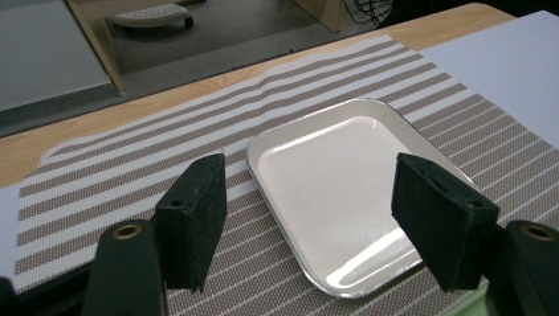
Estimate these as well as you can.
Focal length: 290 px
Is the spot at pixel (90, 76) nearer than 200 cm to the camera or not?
Yes.
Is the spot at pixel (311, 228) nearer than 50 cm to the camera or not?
Yes.
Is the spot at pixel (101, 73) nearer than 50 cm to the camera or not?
No.
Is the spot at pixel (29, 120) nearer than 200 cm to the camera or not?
Yes.
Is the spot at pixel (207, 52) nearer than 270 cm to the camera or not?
Yes.
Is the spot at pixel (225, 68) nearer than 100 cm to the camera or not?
No.
